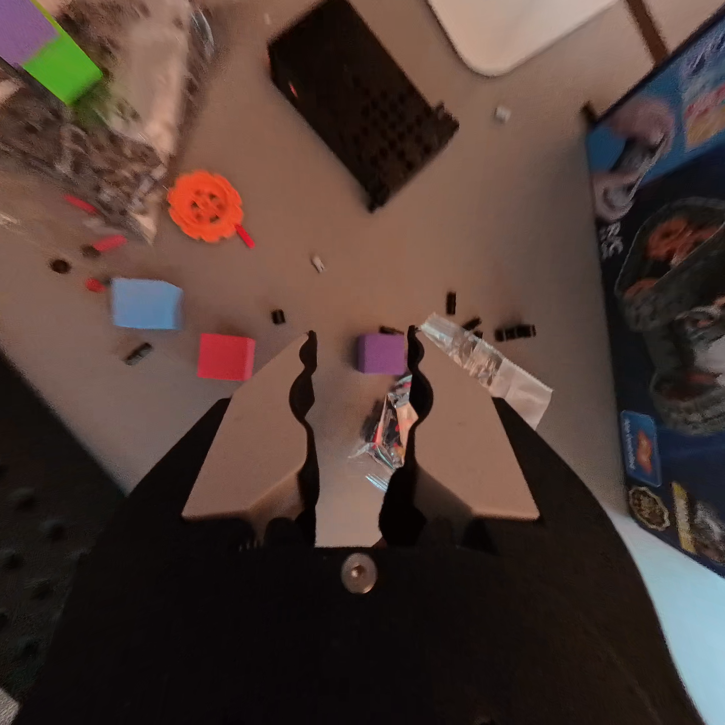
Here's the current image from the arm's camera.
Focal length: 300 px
what depth is pixel (42, 525) at
In centimeters, please. Roughly is fine. Just the number. 16
what depth is pixel (551, 13) at
In centimeters, please. Roughly is fine. Just the number. 23
what depth is pixel (98, 632) at
In centimeters, please. Roughly is fine. Just the number. 5
what depth is pixel (137, 21) at
In centimeters, please. Roughly is fine. Just the number. 15
what depth is pixel (519, 314) at
In centimeters, please. Roughly is fine. Just the number. 23
what depth is pixel (537, 646) at
In centimeters, please. Roughly is fine. Just the number. 4
What depth would a depth sensor at the camera report for pixel (37, 111), in centimeters? Roughly is fine. Just the number. 16
